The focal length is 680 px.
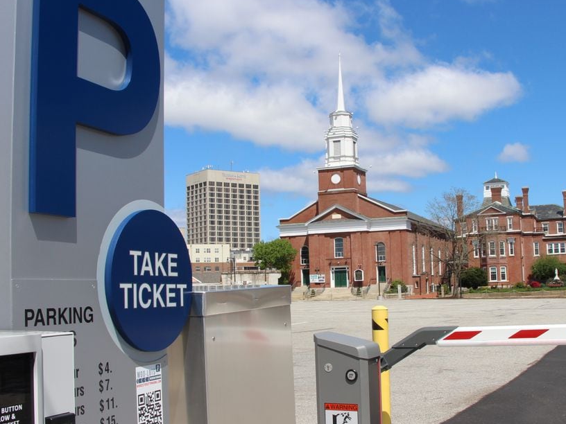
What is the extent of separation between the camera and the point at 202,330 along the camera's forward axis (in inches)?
131

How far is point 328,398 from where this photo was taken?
4.99 meters

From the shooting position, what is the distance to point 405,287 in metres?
70.5

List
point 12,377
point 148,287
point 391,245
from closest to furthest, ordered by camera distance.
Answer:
point 12,377 < point 148,287 < point 391,245

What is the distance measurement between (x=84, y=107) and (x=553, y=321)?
21.5 meters

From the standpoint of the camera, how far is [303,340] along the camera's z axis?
1876cm

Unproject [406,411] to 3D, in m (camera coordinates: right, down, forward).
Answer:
(1.56, 2.52, 8.50)

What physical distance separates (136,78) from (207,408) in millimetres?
1593

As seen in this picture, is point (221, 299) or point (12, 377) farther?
point (221, 299)

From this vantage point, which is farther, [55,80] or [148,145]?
[148,145]

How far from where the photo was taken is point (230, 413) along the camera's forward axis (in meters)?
3.48

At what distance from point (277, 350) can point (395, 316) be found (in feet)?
95.0

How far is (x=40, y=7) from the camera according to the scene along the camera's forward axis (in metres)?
2.63

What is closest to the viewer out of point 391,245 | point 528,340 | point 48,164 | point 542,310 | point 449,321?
point 48,164

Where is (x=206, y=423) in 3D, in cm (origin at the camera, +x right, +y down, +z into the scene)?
(-37, 102, 330)

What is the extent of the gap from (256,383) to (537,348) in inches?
496

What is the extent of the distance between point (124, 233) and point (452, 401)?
7.06 meters

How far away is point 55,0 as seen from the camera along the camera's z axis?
2719 millimetres

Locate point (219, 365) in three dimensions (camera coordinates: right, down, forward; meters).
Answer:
(-0.31, 0.77, 3.42)

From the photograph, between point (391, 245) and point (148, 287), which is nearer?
point (148, 287)

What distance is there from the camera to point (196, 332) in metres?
3.35

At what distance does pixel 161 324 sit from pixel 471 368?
1008 centimetres

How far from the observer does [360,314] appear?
34676mm
